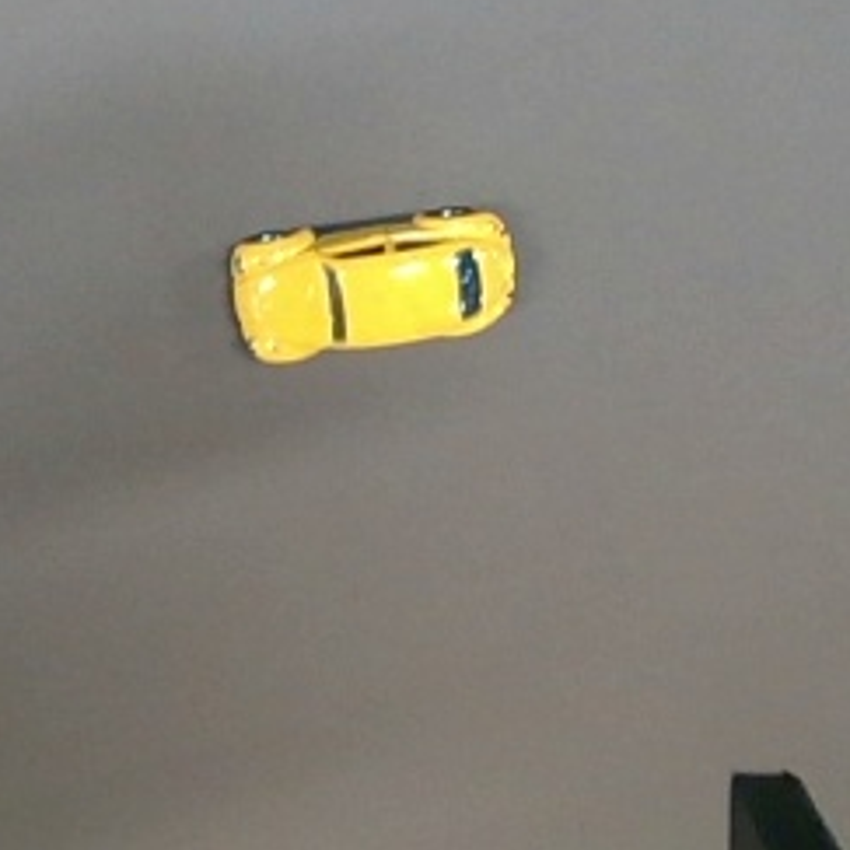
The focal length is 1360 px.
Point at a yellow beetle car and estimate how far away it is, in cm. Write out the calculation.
Position in the image: (428, 274)
Edges: (232, 304), (513, 264)
Size in the image = √((513 − 232)² + (304 − 264)²) = 284 px
Physical size ≈ 10.7 cm
Distance from the camera = focal length × physical size / size in the image = 1360 × 10.7 / 284 = 51.2 cm
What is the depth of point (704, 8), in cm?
51.7
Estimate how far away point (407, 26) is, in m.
0.509
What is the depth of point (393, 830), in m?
0.598
